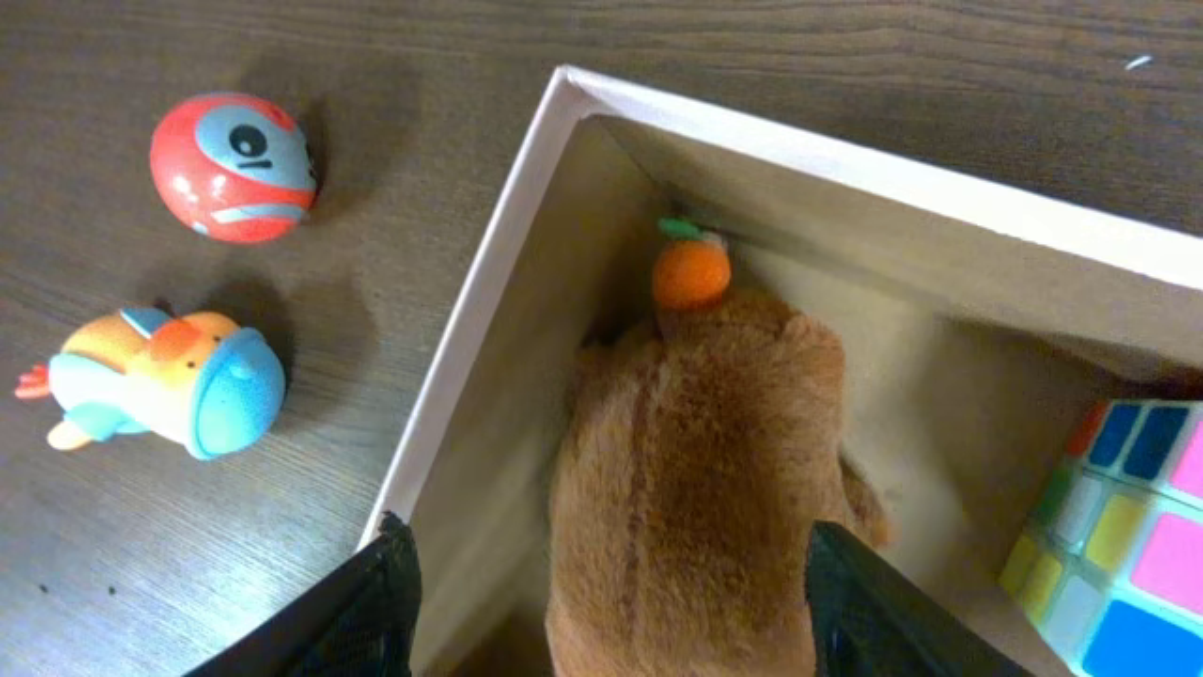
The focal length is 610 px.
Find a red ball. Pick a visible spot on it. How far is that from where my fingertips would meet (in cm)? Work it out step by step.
Where the fingertips would meet: at (594, 560), depth ~ 9.5 cm
Red ball: at (232, 162), depth ~ 23.0 cm
Forward = object depth - fingertip depth = 23.0 - 9.5 = 13.5 cm
Right of the fingertips ~ -13.8 cm
Down from the fingertips ~ -10.1 cm
Total distance = sqrt(forward**2 + right**2 + down**2) = sqrt(13.5**2 + (-13.8)**2 + (-10.1)**2) = 21.8 cm
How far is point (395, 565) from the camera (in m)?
0.085
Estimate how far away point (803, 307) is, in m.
0.191
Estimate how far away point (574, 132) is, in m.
0.124
